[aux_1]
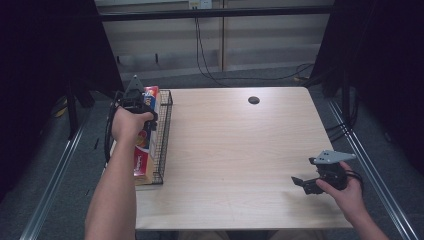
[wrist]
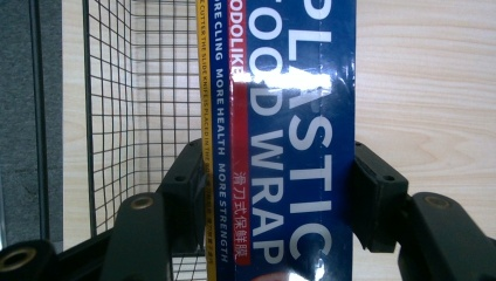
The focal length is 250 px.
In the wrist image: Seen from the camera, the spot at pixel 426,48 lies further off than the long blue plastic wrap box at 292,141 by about 17.7 cm.
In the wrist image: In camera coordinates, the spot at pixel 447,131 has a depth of 26.3 cm.
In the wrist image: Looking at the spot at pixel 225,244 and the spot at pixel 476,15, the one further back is the spot at pixel 476,15.
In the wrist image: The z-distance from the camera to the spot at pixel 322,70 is 7.7 cm.
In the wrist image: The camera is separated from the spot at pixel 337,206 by 8.1 cm.
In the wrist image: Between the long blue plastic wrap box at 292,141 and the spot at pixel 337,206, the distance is 2.6 cm.
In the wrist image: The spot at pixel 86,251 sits 6.1 cm from the camera.
